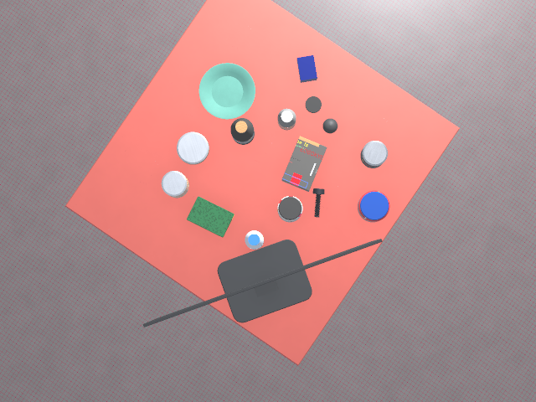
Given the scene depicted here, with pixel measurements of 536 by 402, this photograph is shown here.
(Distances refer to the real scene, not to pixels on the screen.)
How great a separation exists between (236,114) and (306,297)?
1.701 ft

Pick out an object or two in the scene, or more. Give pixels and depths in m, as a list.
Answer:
- can [175,184]: 4.658 m

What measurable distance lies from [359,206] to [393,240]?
0.91 m

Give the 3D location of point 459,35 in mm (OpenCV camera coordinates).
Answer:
(594, -513, 5599)

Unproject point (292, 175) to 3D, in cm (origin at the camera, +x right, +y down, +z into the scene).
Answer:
(6.5, -6.7, 471.2)

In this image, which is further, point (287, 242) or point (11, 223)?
point (11, 223)

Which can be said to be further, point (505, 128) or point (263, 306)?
point (505, 128)

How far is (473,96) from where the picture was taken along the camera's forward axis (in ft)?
18.35

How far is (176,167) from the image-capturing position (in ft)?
15.69

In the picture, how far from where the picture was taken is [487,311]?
5568mm

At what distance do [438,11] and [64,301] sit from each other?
1467 mm

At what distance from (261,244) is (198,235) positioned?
0.19 m

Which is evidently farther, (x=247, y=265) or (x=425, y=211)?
(x=425, y=211)

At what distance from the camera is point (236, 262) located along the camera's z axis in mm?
4761

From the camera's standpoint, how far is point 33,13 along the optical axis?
561.2 cm

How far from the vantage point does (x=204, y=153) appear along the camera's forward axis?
474.7 centimetres

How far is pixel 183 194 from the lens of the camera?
4.74 meters

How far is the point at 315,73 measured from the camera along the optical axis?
473.3 cm
